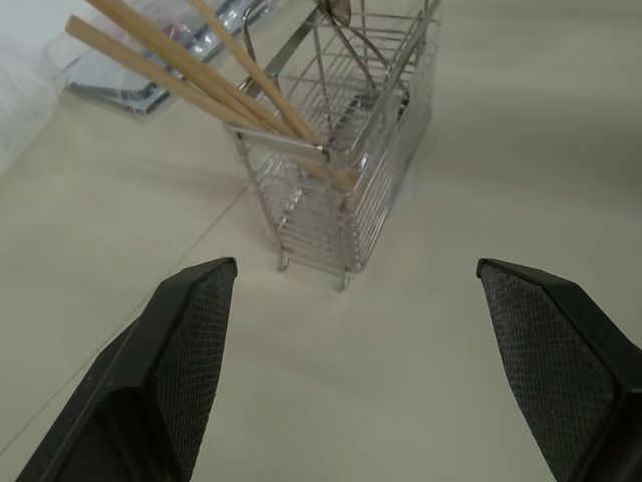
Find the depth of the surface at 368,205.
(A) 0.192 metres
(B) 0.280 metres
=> B
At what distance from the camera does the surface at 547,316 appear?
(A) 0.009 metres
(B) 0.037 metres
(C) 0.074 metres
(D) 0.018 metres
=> C
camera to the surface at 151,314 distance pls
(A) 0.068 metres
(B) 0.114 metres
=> A
